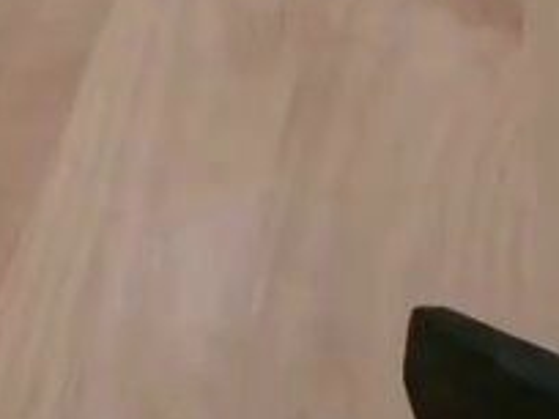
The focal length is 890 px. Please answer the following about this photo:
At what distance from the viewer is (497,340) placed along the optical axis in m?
0.103

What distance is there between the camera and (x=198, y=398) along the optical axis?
0.154 metres

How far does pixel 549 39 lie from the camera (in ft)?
0.704

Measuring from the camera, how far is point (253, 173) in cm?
18.5

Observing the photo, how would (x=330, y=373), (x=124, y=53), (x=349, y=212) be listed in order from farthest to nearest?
(x=124, y=53)
(x=349, y=212)
(x=330, y=373)

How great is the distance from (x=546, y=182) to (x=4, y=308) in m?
0.109

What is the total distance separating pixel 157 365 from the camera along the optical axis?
6.19 inches

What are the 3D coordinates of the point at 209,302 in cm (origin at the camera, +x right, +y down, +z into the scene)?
(-1.3, 1.7, 16.6)

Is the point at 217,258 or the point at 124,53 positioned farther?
the point at 124,53

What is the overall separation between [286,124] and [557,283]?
59 mm

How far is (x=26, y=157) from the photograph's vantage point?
18.1cm

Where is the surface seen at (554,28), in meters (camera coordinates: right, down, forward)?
(0.059, -0.040, 0.217)

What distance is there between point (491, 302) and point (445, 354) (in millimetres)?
71

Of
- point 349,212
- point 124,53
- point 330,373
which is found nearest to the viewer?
point 330,373

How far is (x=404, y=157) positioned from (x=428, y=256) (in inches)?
0.94

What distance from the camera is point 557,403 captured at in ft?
0.285

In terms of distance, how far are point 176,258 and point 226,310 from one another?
0.047ft

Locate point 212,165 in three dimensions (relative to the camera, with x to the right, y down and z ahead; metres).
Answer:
(-0.014, -0.009, 0.185)

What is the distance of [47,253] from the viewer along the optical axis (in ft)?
0.552

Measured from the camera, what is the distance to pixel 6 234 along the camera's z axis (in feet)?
0.556

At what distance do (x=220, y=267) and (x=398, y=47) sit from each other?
7.1 cm

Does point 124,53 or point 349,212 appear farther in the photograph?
point 124,53
